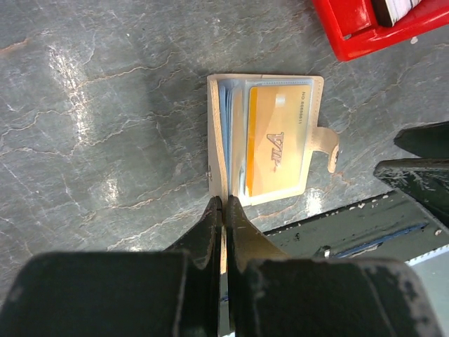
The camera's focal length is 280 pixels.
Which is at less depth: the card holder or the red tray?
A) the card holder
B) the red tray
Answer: B
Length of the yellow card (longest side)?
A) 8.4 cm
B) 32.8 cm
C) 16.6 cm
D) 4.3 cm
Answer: A
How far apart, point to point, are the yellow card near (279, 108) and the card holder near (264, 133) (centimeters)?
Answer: 2.2 cm
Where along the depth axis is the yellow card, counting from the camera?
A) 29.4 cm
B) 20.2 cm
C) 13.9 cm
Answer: B
